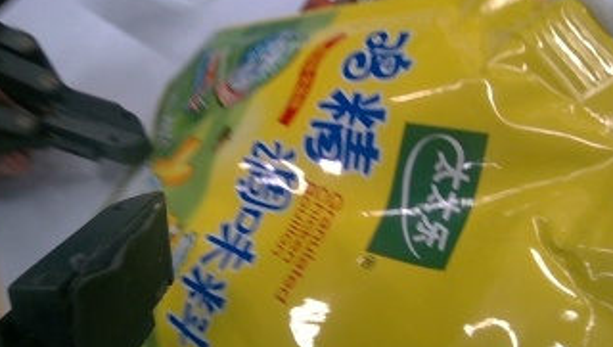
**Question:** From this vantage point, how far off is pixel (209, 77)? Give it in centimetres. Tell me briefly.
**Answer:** Along the camera's viewing axis, pixel (209, 77) is 15.3 cm out.

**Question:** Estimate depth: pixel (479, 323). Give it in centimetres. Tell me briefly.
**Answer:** The depth of pixel (479, 323) is 8.4 cm.

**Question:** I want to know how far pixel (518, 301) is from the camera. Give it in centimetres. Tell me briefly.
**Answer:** The distance between the lens and pixel (518, 301) is 8.3 cm.

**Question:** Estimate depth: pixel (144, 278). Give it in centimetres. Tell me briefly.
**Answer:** Pixel (144, 278) lies at roughly 7.9 cm from the camera.

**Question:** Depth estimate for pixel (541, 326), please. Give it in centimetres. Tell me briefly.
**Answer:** The distance between the lens and pixel (541, 326) is 8.0 cm.

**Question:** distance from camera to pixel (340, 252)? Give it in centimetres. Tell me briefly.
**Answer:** The distance from the camera to pixel (340, 252) is 10.5 cm.

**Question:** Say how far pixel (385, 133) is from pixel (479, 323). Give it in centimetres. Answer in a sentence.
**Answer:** The segment joining pixel (385, 133) and pixel (479, 323) has a length of 5.1 cm.

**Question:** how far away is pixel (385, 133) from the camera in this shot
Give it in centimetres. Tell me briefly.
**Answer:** The camera depth at pixel (385, 133) is 10.9 cm.

